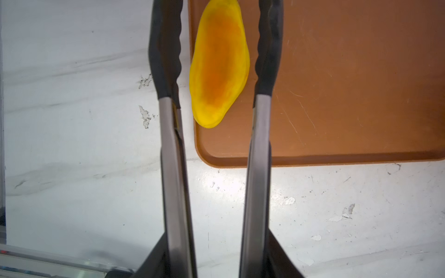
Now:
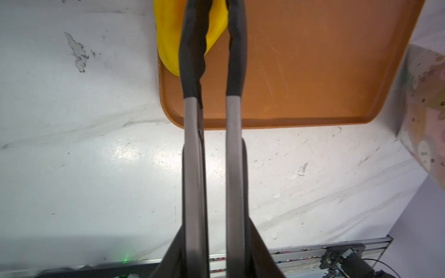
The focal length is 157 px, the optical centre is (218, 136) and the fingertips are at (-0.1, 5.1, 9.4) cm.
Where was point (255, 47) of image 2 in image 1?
[275, 95]
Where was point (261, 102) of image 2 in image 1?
[286, 141]
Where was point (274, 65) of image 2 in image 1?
[297, 108]
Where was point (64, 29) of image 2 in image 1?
[138, 103]
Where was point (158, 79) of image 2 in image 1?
[193, 127]
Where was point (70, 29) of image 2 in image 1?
[142, 103]
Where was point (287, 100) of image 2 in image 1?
[316, 139]
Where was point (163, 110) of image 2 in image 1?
[196, 151]
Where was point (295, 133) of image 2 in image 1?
[332, 170]
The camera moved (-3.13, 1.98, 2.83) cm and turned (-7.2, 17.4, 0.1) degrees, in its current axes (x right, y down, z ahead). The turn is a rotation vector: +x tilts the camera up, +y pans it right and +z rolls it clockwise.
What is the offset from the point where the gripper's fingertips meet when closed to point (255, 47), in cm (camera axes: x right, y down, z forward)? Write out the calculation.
Same point in image 1: (275, 95)
Lens distortion: small
Corrected for the turn = (275, 95) rotated by (7.2, -17.4, -0.1) degrees = (226, 76)
Disparity in x = 226 - 255 = -29 px
Pixels from centre = 226 - 218 = 8 px
Depth = (focal length * move right - pixels from centre * move ahead) / disparity = (157 * (-3.13) - 8 * 2.83) / (-29) = (-491.41 - 22.64) / (-29) = -514.05 / (-29) = 17.7 cm
Right of the camera ~ 4.2 cm
Down from the camera ~ -9.5 cm
From the fingertips = (right, down, depth) - fingertips = (4.2, -9.5, 17.7) - (-0.1, 5.1, 9.4) = (4.3, -14.6, 8.3) cm
Would the fingertips close on that exact spot? no
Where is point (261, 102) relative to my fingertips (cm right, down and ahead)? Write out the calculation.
Same point in image 1: (286, 141)
Lens distortion: small
Corrected for the turn = (286, 141) rotated by (7.2, -17.4, -0.1) degrees = (235, 121)
Disparity in x = 235 - 261 = -26 px
Pixels from centre = 235 - 218 = 17 px
Depth = (focal length * move right - pixels from centre * move ahead) / disparity = (157 * (-3.13) - 17 * 2.83) / (-26) = (-491.41 - 48.11) / (-26) = -539.52 / (-26) = 20.8 cm
Right of the camera ~ 5.7 cm
Down from the camera ~ -4.2 cm
From the fingertips = (right, down, depth) - fingertips = (5.7, -4.2, 20.8) - (-0.1, 5.1, 9.4) = (5.8, -9.3, 11.4) cm
Would the fingertips close on that exact spot? no
